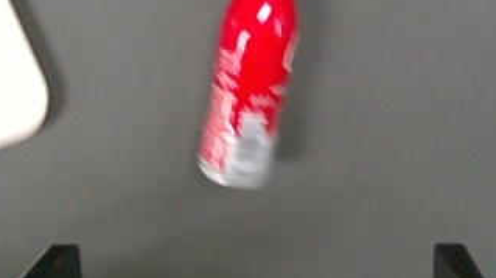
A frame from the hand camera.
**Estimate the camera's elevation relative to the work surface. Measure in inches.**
17.2in.

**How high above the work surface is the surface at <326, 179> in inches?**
0.0in.

